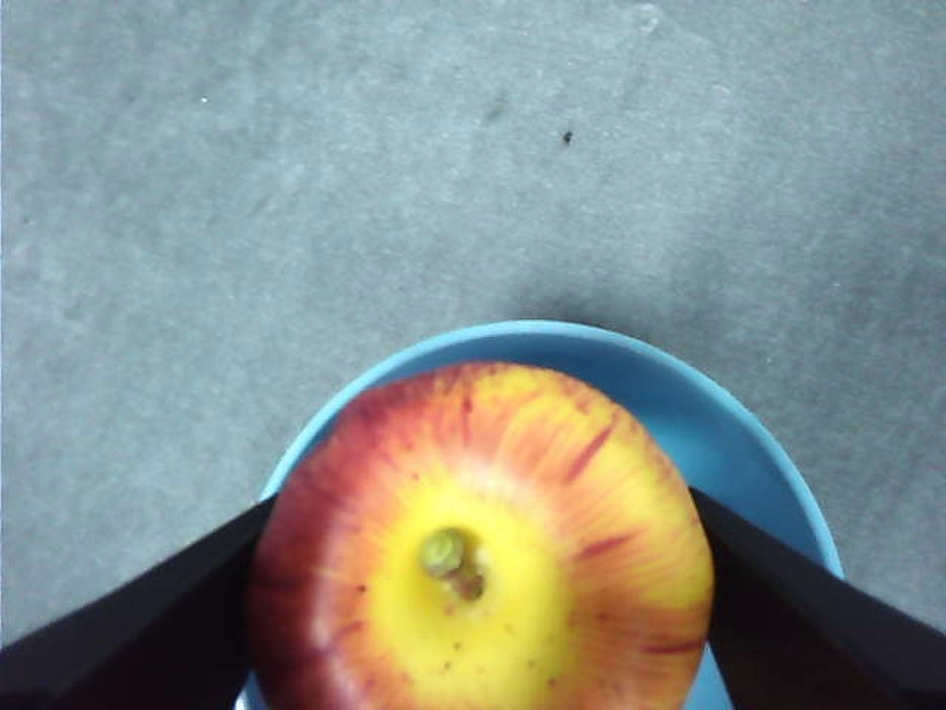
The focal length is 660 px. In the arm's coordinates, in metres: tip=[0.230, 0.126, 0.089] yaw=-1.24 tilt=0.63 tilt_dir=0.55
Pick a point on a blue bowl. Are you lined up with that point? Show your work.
Blue bowl: pixel (591, 357)
Spot straight below the gripper: (490, 513)
Error right in the image ≈ 0.020 m
Error up in the image ≈ 0.034 m
Image right, in the arm's axes = (cos(yaw), sin(yaw)) = (cos(-1.24), sin(-1.24)) = (0.325, -0.946)
Image up, in the arm's axes = (-sin(yaw), cos(yaw)) = (0.946, 0.325)
Move = error right × image right + error up × image up = 0.020 × (0.325, -0.946) + 0.034 × (0.946, 0.325) = (0.039, -0.008) m
New position = tip + move = (0.230, 0.126) + (0.039, -0.008) = (0.269, 0.118) m
Length of the move = √(0.039² + (-0.008)²) = 0.040 m
Lined up (within 0.02 m)? 0.040 ≥ 0.02, so no
